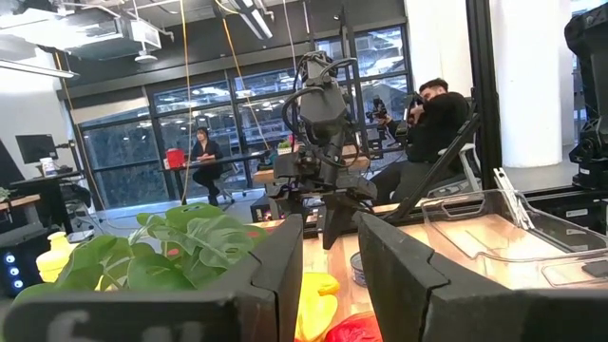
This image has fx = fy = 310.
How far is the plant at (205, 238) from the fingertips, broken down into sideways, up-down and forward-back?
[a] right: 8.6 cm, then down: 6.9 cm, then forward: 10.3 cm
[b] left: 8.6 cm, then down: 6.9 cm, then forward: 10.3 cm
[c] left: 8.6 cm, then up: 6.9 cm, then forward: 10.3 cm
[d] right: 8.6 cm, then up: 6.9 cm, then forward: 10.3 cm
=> b
